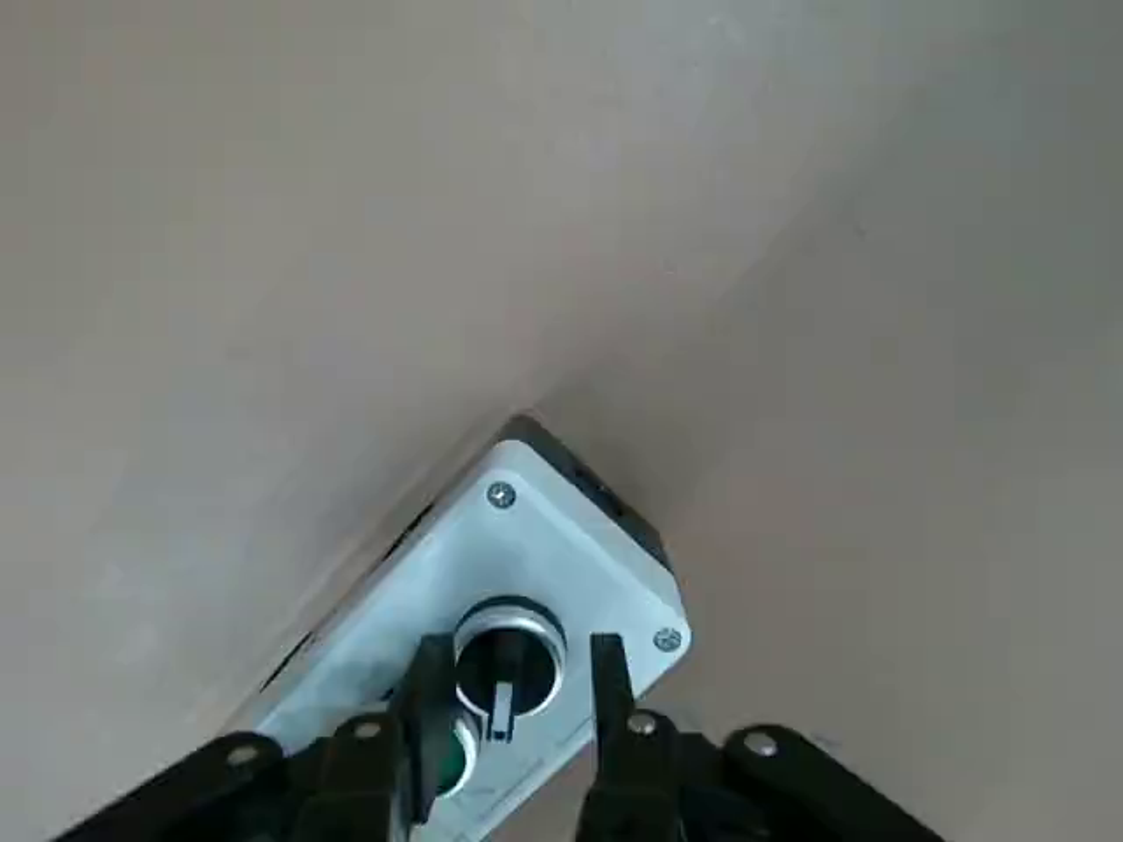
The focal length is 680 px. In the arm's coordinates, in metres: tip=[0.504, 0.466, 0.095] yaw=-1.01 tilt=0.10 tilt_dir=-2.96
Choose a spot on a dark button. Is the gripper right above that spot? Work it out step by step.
Dark button: pixel (506, 649)
Going straight down, the gripper lands at: (529, 645)
Offset right in the image ≈ -0.006 m
Offset up in the image ≈ -0.001 m
Image right, in the arm's axes = (cos(yaw), sin(yaw)) = (cos(-1.01), sin(-1.01)) = (0.532, -0.847)
Image up, in the arm's axes = (-sin(yaw), cos(yaw)) = (0.847, 0.532)
Move = offset right × image right + offset up × image up = -0.006 × (0.532, -0.847) + (-0.001) × (0.847, 0.532) = (-0.004, 0.005) m
New position = tip + move = (0.504, 0.466) + (-0.004, 0.005) = (0.500, 0.471) m
Distance to move = √((-0.004)² + 0.005²) = 0.006 m
Lined up (within 0.02 m)? 0.006 < 0.02, so yes
